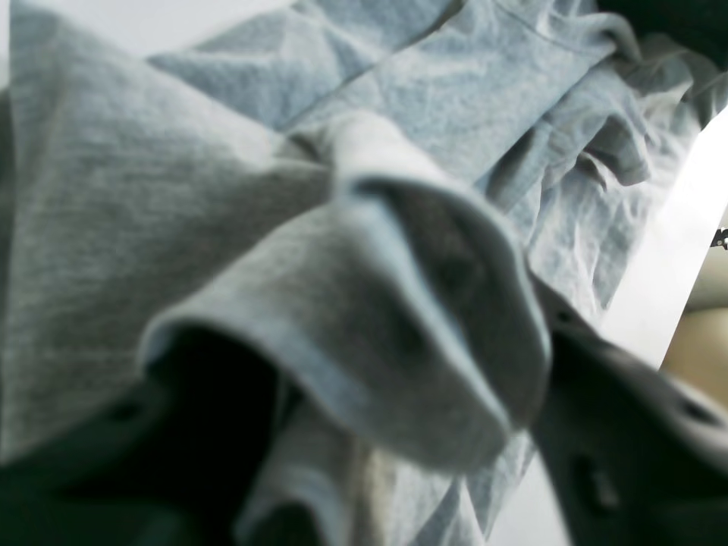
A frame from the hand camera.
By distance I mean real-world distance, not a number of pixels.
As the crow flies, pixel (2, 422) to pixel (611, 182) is two hundred seventy-one millimetres.
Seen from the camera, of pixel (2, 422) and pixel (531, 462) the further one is pixel (531, 462).
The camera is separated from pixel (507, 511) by one hundred seventy-two millimetres.
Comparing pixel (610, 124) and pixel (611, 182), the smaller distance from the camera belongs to pixel (610, 124).
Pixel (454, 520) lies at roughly one hundred fifty-five millimetres from the camera.
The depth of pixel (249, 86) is one hundred thirty-eight millimetres.
